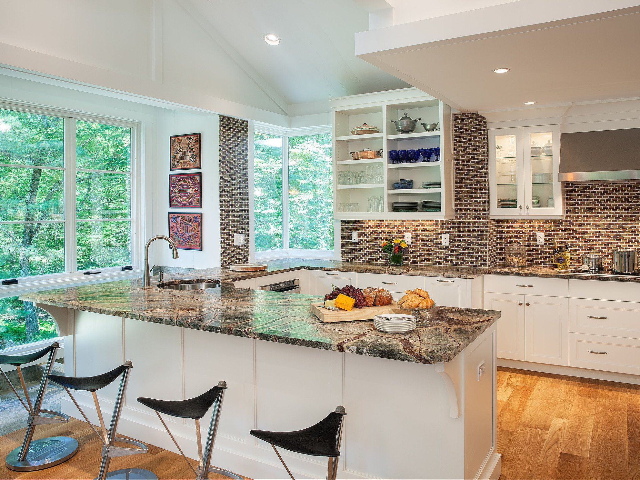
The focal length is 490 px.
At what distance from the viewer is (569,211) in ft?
16.3

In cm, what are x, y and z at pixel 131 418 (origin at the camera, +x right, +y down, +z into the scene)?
(-127, 120, 332)

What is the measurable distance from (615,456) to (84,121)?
5235 mm

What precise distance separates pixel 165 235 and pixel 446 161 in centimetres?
313

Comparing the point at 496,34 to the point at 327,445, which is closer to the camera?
the point at 327,445

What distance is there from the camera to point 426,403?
89.3 inches

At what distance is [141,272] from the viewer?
17.8 feet

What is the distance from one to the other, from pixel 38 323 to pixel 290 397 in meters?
3.21

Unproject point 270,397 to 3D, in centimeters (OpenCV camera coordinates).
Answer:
(-27, 85, 267)

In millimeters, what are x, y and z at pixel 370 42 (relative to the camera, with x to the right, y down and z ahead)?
(308, -1208, 3026)

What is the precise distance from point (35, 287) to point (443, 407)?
3.89 meters

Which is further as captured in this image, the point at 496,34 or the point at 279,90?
the point at 279,90

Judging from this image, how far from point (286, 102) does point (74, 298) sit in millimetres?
3700

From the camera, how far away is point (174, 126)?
5432mm

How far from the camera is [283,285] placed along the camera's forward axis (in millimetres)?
5054

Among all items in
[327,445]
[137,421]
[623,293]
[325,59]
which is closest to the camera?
[327,445]

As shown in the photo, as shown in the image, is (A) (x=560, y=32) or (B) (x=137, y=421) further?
(B) (x=137, y=421)

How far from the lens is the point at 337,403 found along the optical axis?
2481mm

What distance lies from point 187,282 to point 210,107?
179cm

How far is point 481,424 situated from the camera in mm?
2553

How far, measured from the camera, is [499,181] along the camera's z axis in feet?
16.3

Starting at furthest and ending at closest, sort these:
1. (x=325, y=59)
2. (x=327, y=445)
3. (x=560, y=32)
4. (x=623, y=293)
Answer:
(x=325, y=59) → (x=623, y=293) → (x=560, y=32) → (x=327, y=445)

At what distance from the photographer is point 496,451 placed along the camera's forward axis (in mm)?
2956
